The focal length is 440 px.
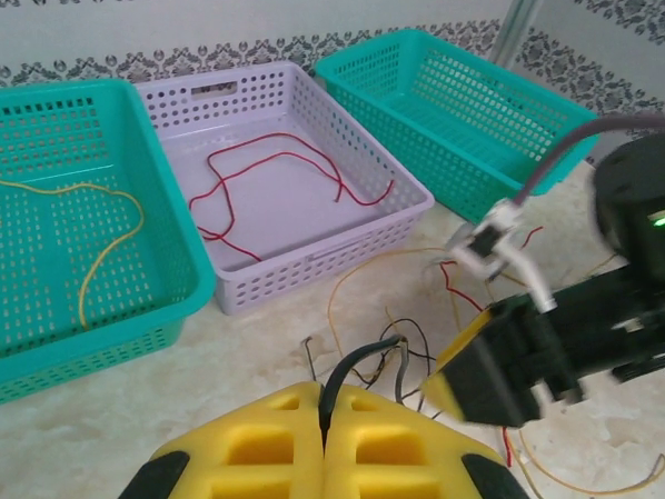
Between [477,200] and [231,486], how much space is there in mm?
534

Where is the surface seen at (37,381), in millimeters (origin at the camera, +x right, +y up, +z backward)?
(-234, -105, -338)

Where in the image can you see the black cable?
[341,369]

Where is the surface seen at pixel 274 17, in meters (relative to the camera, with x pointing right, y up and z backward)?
(-0.083, 0.331, -0.615)

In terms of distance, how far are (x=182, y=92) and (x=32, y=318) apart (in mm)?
336

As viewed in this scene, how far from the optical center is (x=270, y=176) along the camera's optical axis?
0.59 meters

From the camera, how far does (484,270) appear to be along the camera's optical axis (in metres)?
0.30

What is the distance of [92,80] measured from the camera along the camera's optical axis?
0.50 metres

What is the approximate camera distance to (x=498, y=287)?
523 mm

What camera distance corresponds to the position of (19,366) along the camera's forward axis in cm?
27.6

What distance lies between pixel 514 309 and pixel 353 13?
0.57 meters

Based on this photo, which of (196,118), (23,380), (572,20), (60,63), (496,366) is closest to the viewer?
(496,366)

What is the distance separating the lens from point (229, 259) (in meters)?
0.49

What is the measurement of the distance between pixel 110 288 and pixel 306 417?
16.74 inches

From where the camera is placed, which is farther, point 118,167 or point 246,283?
point 118,167

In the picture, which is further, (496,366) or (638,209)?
(496,366)

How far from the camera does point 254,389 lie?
0.40m

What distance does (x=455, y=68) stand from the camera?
716mm
